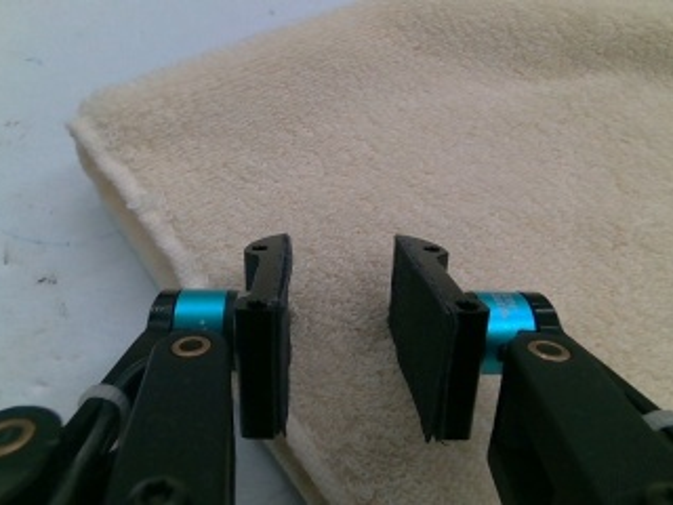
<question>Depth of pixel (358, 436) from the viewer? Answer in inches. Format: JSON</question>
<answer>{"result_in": 3.3}</answer>
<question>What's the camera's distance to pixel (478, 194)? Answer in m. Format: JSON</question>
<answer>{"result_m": 0.127}</answer>
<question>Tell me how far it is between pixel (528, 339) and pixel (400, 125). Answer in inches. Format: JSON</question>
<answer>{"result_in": 3.4}</answer>
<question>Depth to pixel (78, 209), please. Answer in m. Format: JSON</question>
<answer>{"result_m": 0.128}</answer>
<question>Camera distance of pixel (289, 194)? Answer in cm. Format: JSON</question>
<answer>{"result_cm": 11.7}</answer>
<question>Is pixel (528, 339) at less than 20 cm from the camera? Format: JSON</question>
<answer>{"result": true}</answer>
